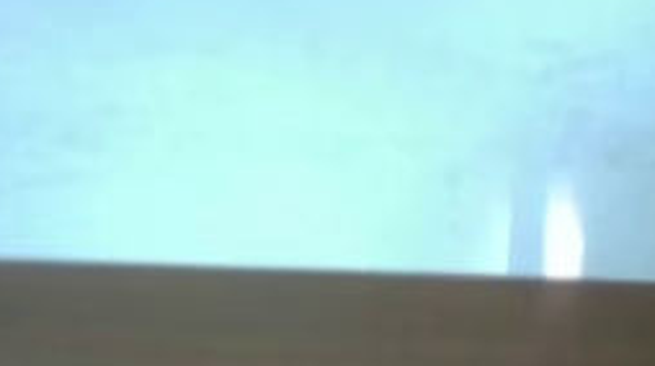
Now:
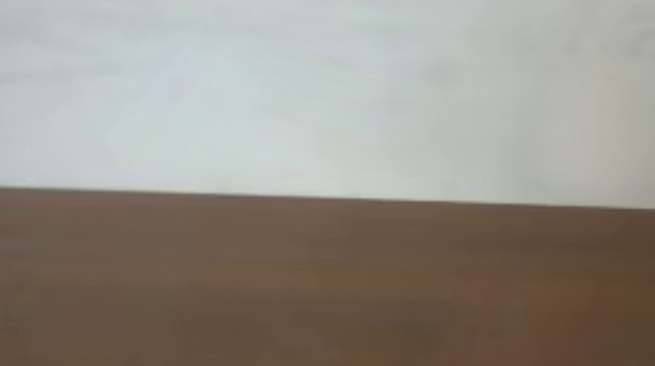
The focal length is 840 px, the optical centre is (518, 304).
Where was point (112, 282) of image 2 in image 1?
out of view
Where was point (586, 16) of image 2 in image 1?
[573, 132]
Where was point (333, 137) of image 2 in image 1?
[352, 224]
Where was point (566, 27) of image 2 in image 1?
[554, 140]
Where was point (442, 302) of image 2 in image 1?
out of view
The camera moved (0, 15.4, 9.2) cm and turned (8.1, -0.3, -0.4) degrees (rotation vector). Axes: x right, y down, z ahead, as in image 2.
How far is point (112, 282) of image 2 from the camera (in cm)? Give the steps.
In image 1: out of view, so can't triangulate
Estimated depth ≈ 51.5 cm
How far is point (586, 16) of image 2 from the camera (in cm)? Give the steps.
In image 1: (573, 132)
Lens distortion: small
With the camera's turn undone = (573, 132) rotated by (-8.1, 0.3, 0.4) degrees = (577, 253)
Parallax in y = 253 − 16 = 237 px
Pixels from centre = 253 − 304 = -51 px
Depth = (focal length × move down − pixels from centre × move ahead) / parallax = (840 × 15.4 − (-51) × 9.2) / 237 = (12936 − (-469.2)) / 237 = 13405.2 / 237 = 56.6 cm
